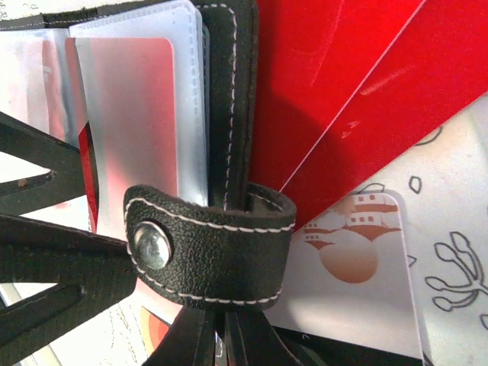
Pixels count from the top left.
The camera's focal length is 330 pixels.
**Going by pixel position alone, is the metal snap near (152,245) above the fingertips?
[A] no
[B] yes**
[B] yes

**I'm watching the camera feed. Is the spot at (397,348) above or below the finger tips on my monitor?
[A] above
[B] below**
[B] below

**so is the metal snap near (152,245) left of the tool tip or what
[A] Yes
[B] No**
[A] Yes

